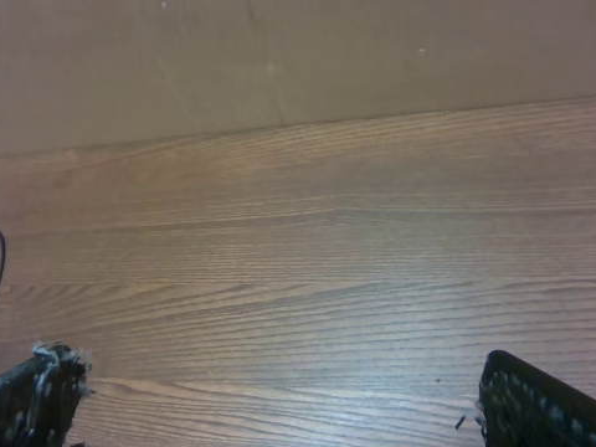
> In this picture, how far from the camera is pixel column 296, row 340? Round it.
0.47 metres
> I'd like the distance from the camera to pixel column 251, row 327. Round it.
0.48 metres
> How far does the camera sit from pixel column 29, row 36? Round it.
0.51 metres
